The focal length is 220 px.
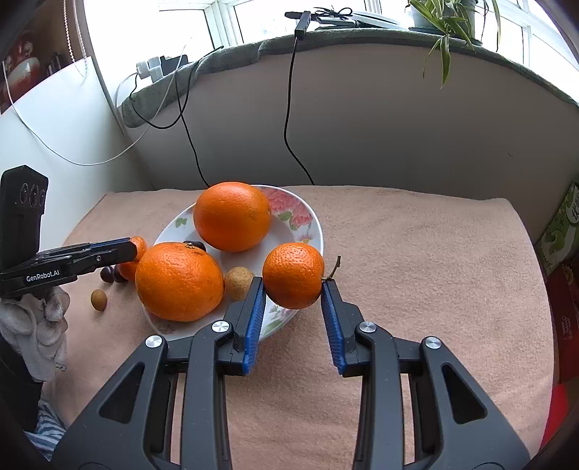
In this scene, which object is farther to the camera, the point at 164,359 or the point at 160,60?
the point at 160,60

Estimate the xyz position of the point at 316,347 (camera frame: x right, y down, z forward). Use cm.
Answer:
(1.9, 8.7, 14.5)

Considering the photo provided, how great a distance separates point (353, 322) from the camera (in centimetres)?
8.3

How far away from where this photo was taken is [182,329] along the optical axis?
0.15 metres

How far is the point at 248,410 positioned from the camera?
11.7cm

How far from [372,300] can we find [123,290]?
282 mm

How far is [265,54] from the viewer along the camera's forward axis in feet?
0.87

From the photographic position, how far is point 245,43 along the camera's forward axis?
270mm

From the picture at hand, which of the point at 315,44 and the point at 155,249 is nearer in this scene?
the point at 155,249

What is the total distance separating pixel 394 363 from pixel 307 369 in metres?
0.10

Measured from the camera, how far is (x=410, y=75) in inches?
9.36

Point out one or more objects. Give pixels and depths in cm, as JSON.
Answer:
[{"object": "flowered white plate", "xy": [308, 224], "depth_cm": 19.1}, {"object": "small brown fruit", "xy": [239, 283], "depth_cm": 16.4}, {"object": "stemmed tangerine", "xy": [293, 275], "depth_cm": 10.4}]

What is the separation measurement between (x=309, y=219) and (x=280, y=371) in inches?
4.97

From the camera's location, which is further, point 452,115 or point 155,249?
point 452,115

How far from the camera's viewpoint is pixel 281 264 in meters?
0.11

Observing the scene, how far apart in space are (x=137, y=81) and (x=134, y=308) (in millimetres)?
609

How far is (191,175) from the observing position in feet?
1.65

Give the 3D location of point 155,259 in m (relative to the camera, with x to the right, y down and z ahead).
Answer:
(-0.096, 0.022, 0.137)
